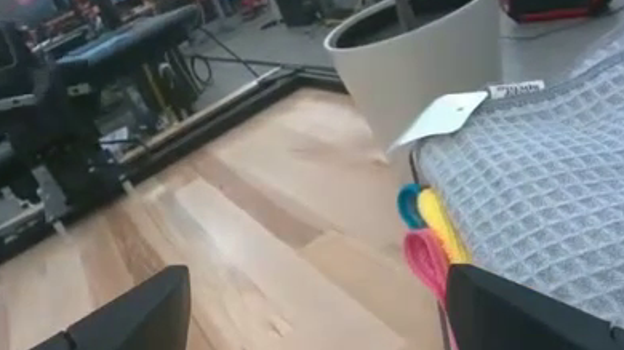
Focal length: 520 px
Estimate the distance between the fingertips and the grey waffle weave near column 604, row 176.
13.9 centimetres.

